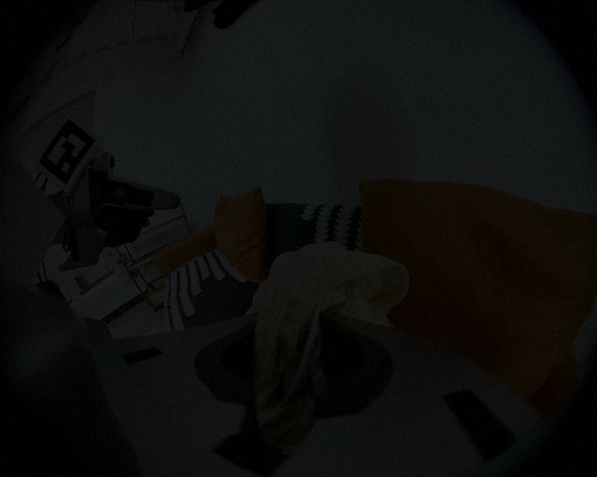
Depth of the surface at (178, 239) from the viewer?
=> 111.0 cm
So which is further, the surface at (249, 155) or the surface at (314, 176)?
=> the surface at (249, 155)
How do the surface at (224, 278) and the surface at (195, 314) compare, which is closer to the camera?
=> the surface at (195, 314)
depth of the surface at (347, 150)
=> 32.5 cm
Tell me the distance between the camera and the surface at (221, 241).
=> 64.9 cm
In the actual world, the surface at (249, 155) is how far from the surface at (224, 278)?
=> 57.8 cm
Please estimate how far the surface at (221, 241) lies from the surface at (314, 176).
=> 53.5 cm
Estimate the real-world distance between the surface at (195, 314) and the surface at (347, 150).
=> 70.8 cm
